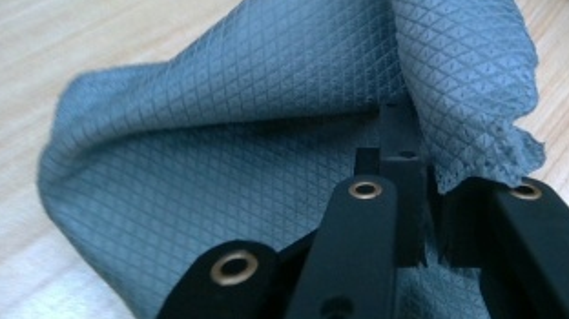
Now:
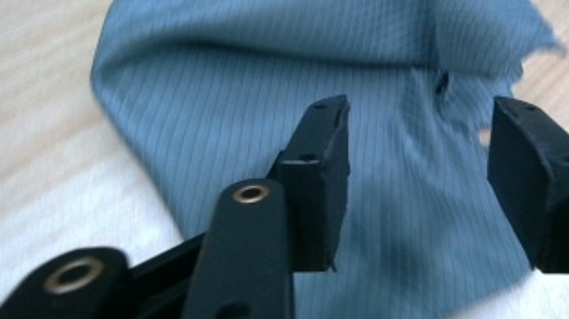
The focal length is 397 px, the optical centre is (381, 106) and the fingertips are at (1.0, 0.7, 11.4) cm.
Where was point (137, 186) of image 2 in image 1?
[107, 309]
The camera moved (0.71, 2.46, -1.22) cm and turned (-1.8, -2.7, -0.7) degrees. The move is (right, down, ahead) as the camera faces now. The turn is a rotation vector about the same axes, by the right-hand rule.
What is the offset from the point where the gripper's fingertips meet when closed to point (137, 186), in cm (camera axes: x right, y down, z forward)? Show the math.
Match in image 1: (107, 309)
Lens distortion: small
Without the rotation = (107, 309) rotated by (1.8, 2.7, 0.7) degrees = (135, 285)
Shift in y = 285 - 186 = 99 px
Pixels from centre = 285 - 106 = 179 px
Depth = (focal length * move down - pixels from centre * move ahead) / shift = (397 * 2.46 - 179 * (-1.22)) / 99 = (976.62 - (-218.38)) / 99 = 1195 / 99 = 12.1 cm
Right of the camera = (x - centre x) * depth / focal length = (137 - 381) * 12.1 / 397 = -7.4 cm
Down from the camera = (y - centre y) * depth / focal length = (186 - 106) * 12.1 / 397 = 2.4 cm
From the fingertips = (right, down, depth) - fingertips = (-7.4, 2.4, 12.1) - (1.0, 0.7, 11.4) = (-8.4, 1.7, 0.7) cm
Is that point where the fingertips would close? no
